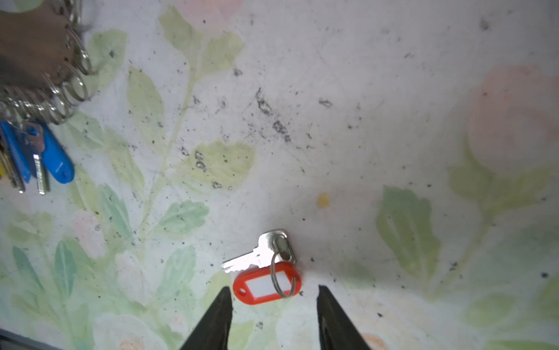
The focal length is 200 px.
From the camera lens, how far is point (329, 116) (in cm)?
10.3

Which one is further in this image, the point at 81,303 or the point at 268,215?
the point at 81,303

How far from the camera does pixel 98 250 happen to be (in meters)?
0.160

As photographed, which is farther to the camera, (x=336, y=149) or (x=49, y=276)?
(x=49, y=276)

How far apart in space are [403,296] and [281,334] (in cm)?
8.1

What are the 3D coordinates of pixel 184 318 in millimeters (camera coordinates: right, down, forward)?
(-70, 97, 153)

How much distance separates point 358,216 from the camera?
0.109 m

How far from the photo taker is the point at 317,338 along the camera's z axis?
12.9 centimetres

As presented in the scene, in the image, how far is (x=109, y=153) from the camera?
0.139m

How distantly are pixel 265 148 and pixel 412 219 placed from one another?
0.285 ft

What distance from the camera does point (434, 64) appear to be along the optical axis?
8.9 cm

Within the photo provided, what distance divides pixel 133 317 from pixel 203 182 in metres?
0.135

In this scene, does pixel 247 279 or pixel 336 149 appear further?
pixel 247 279

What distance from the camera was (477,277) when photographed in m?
0.101

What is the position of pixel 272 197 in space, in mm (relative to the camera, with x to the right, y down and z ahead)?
(-1, 7, 118)

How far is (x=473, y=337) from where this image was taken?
10.7cm

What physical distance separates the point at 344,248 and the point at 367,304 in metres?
0.036

